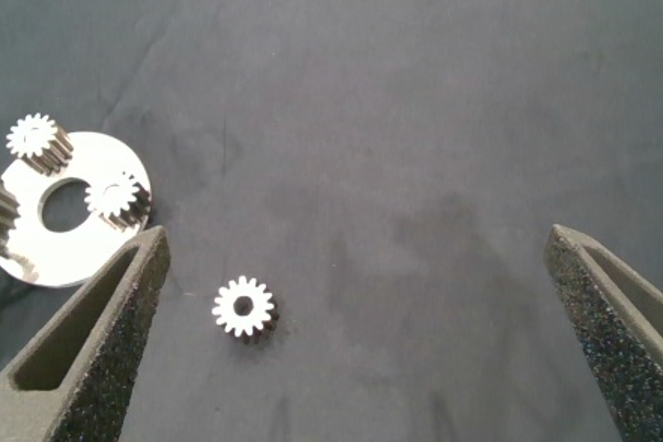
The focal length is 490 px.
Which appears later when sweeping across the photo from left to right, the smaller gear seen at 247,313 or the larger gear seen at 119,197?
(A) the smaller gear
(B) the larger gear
(A) the smaller gear
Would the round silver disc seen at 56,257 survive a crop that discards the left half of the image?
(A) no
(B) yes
(A) no
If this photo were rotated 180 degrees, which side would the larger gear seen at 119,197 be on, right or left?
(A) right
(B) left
(A) right
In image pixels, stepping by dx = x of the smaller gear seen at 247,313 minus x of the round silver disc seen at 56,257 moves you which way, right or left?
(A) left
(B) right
(B) right
